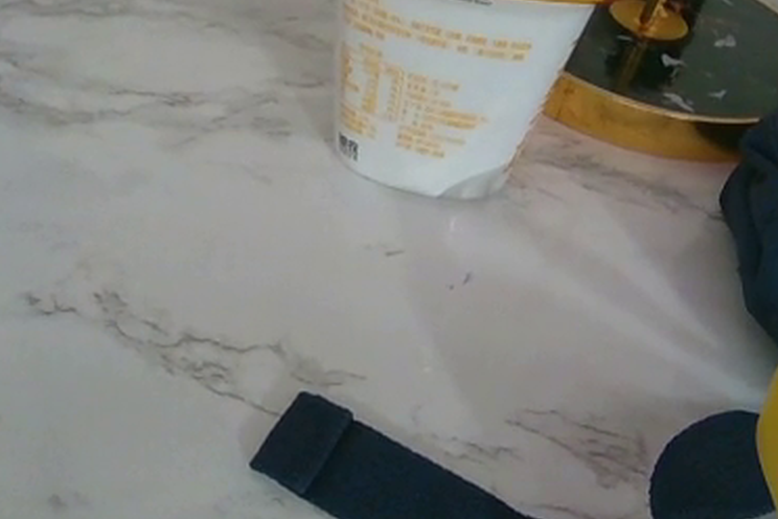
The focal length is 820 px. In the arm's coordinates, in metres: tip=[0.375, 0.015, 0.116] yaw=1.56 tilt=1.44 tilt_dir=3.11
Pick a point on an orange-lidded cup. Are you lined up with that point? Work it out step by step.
Orange-lidded cup: at (471, 1)
Spot straight below the gripper: below the image
Offset right in the image ≈ 0.036 m
Offset up in the image ≈ 0.147 m
Image right, in the arm's axes = (cos(yaw), sin(yaw)) = (cos(1.56), sin(1.56)) = (0.011, 1.000)
Image up, in the arm's axes = (-sin(yaw), cos(yaw)) = (-1.000, 0.011)
Move = offset right × image right + offset up × image up = 0.036 × (0.011, 1.000) + 0.147 × (-1.000, 0.011) = (-0.147, 0.038) m
Goal = tip + move = (0.375, 0.015) + (-0.147, 0.038) = (0.228, 0.053) m
Distance to move = √((-0.147)² + 0.038²) = 0.152 m
Lined up (within 0.02 m)? 0.152 ≥ 0.02, so no
